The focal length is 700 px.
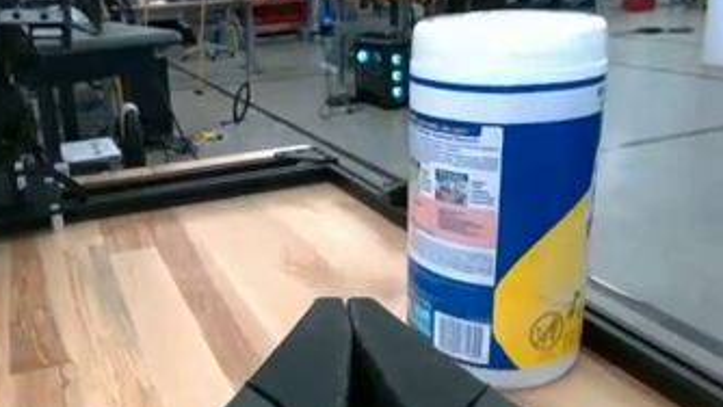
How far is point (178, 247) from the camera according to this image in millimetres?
635

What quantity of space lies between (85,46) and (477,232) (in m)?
0.88

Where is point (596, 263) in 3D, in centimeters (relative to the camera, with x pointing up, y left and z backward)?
(-21.2, -82.2, -261.2)

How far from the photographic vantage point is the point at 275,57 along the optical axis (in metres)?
5.88

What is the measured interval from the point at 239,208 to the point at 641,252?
229.9 cm

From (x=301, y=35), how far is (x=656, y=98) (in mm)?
2690

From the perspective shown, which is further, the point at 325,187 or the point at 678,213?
the point at 678,213

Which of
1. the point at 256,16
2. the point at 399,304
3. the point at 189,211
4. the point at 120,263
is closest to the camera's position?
the point at 399,304

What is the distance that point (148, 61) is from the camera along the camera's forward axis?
114.4cm

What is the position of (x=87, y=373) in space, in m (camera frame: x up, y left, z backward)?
(-0.110, 0.177, -0.438)

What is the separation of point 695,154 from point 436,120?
384.2 centimetres

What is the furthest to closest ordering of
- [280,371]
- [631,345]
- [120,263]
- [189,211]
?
[189,211], [120,263], [631,345], [280,371]

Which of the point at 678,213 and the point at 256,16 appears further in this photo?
the point at 256,16

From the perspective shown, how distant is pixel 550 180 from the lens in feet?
1.26

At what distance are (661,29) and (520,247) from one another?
21.510 ft

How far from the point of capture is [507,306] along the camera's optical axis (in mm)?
407

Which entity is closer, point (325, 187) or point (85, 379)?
point (85, 379)

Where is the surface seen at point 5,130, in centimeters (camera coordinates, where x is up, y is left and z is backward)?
(7.1, 35.0, -65.8)

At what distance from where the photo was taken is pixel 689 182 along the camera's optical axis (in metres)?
3.41

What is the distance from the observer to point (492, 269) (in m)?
0.40

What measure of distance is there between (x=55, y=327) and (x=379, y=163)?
3326 millimetres

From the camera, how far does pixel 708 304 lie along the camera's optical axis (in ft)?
7.69

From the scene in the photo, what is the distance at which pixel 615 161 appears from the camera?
3753 mm
